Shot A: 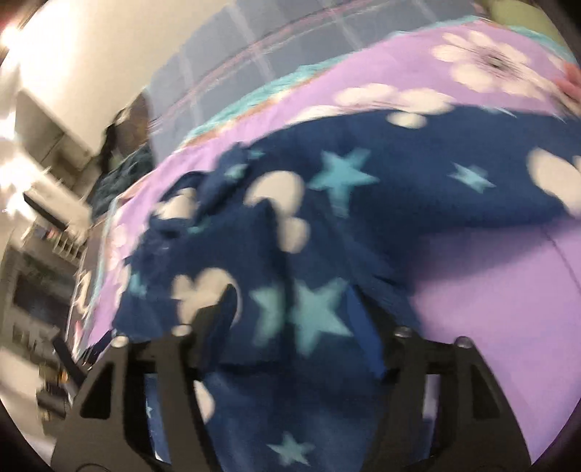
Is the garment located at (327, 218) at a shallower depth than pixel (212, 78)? yes
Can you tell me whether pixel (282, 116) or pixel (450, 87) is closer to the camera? pixel (450, 87)
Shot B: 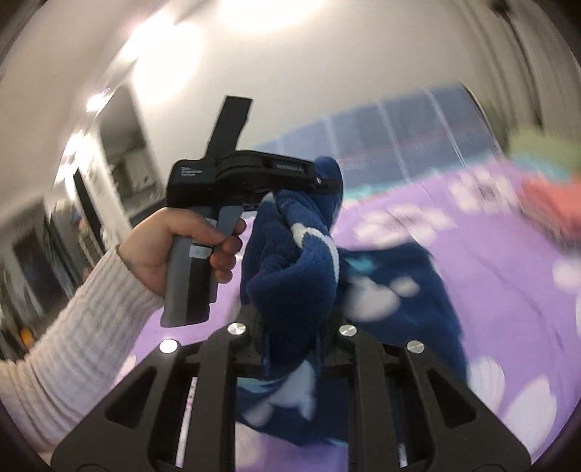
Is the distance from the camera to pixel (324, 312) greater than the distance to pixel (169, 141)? no
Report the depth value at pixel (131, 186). 323.3 centimetres
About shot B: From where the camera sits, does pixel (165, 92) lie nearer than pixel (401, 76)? no
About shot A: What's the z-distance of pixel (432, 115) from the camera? 15.1 centimetres
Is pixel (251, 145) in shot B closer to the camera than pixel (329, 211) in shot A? no
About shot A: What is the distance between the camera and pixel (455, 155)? 11.6 centimetres
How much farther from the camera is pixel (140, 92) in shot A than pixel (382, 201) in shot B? 10.7 centimetres
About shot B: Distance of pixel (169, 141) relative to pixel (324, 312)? 207.2 centimetres
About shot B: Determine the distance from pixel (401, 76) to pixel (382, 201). 93.4 centimetres
